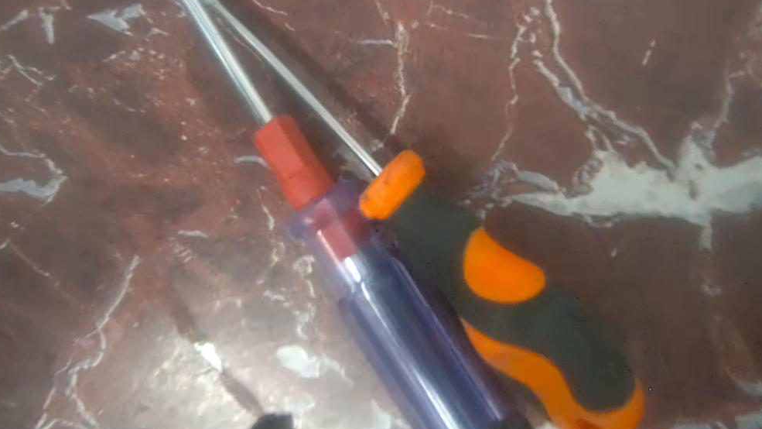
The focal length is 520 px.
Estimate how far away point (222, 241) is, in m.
0.149
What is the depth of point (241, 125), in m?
0.149
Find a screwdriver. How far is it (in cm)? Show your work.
Pixel: (408, 334)
Edge pixels: (289, 225), (354, 183)
Apparent size = √((354 − 289)² + (225 − 183)²) = 77 px
Actual size ≈ 1.9 cm
Depth = focal length × actual size / apparent size = 520 × 1.9 / 77 = 12.8 cm
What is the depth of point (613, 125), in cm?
13.9
